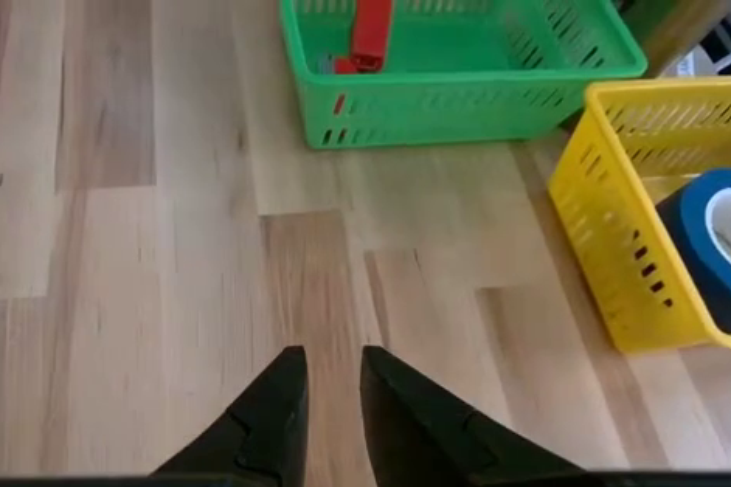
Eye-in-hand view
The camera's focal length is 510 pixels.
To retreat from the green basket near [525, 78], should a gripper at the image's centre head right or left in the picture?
left
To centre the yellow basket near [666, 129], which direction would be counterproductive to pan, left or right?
left
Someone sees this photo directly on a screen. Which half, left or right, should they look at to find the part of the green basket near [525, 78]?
right
